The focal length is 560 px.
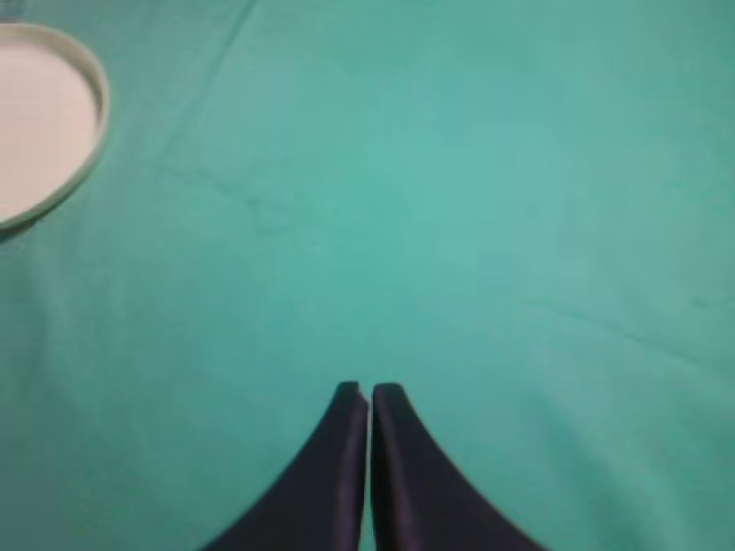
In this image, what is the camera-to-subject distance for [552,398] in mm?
341

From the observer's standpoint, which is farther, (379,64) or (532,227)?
(379,64)

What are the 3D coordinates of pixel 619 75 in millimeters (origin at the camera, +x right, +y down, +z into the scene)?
(197, -142, 448)

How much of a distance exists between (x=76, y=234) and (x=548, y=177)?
338 mm

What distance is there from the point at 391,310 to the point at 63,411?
20.9 cm

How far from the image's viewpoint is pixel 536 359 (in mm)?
352

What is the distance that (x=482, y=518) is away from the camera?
0.070m

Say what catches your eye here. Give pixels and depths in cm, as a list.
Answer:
- plate (46,121): 43.2 cm

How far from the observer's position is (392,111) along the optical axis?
44.2cm

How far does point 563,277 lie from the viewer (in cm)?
37.4

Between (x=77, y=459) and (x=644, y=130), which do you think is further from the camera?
(x=644, y=130)

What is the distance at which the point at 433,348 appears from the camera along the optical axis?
0.358 metres

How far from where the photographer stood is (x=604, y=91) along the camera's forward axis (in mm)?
442

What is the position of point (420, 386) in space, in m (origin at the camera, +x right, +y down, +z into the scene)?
(0.031, 0.081, 0.348)

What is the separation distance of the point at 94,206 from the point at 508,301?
0.299 m

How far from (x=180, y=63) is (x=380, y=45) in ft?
0.551

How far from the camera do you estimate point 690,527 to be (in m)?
0.309
